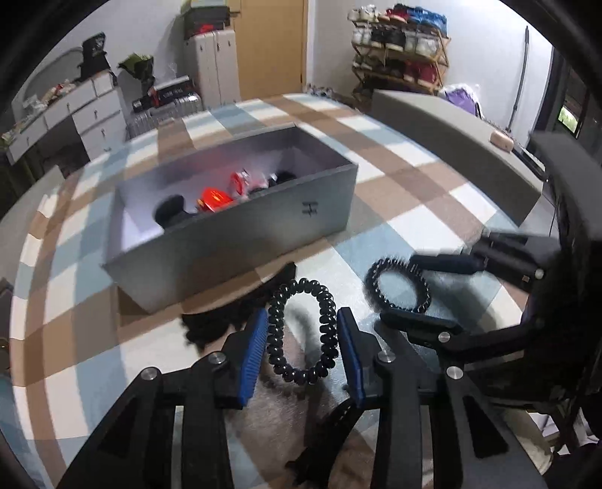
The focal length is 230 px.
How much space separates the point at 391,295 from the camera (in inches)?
6.39

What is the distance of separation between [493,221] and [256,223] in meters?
0.291

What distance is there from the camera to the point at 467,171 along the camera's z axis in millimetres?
330

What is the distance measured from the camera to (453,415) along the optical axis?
47 millimetres

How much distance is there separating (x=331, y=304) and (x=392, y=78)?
5.232 ft

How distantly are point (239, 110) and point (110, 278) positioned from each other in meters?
0.426

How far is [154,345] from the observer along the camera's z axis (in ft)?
0.434

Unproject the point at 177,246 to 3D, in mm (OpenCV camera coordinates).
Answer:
(-72, -6, 120)

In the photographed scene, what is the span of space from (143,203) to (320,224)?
16.2cm

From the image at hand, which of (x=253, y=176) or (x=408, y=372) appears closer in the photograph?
(x=408, y=372)

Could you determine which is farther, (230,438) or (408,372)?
(230,438)

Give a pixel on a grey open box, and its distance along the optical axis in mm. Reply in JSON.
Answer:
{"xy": [263, 226], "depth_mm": 148}

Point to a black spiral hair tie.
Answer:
[301, 331]

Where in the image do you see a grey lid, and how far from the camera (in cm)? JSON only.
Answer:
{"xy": [452, 151], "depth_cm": 34.0}

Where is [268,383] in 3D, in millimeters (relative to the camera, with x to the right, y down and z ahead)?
(-20, 76, 125)

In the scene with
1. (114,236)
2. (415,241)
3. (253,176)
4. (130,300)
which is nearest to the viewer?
(114,236)

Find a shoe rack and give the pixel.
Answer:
[399, 45]

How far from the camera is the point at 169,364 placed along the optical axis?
0.126 m

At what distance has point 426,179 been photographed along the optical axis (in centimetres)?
26.4

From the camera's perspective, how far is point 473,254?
0.136 m

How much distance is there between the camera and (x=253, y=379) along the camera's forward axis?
0.266ft
